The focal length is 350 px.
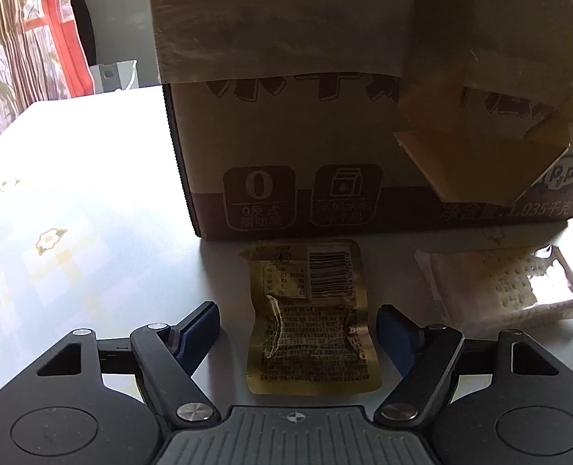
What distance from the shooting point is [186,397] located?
0.217 feet

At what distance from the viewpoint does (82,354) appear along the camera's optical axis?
0.08 m

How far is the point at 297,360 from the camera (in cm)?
14.3

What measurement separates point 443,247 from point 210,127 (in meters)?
0.15

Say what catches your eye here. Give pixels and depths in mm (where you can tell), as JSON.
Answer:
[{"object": "gold snack packet", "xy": [311, 318], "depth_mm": 156}, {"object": "cardboard box", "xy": [396, 110], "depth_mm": 141}, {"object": "clear-wrapped cracker pack", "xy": [511, 286]}]

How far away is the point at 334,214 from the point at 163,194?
0.12 meters

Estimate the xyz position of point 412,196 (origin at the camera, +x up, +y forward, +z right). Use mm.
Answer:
(19, 181, 69)

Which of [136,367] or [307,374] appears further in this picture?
[307,374]

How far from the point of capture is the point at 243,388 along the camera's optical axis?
0.14m

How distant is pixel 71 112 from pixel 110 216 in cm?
23.5

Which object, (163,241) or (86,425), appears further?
(163,241)

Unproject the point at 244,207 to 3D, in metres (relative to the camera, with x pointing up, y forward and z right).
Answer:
(0.013, 0.176, -0.022)

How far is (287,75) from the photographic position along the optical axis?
0.13 metres

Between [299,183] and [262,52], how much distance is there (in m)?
0.07

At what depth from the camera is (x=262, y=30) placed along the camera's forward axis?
112 mm

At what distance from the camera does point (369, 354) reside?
0.465 feet

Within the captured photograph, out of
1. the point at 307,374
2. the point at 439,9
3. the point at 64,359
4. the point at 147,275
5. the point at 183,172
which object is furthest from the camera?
the point at 147,275

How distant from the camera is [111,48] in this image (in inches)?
43.01
